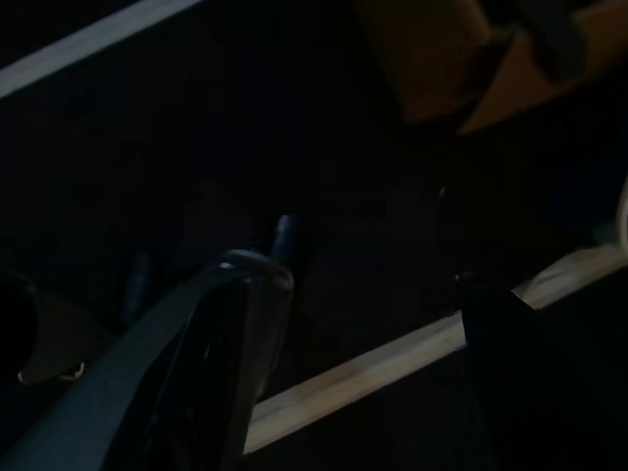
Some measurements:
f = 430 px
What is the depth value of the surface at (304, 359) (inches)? 24.3
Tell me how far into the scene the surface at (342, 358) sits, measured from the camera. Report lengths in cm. 61.4
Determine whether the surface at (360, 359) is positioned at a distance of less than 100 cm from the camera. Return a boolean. True
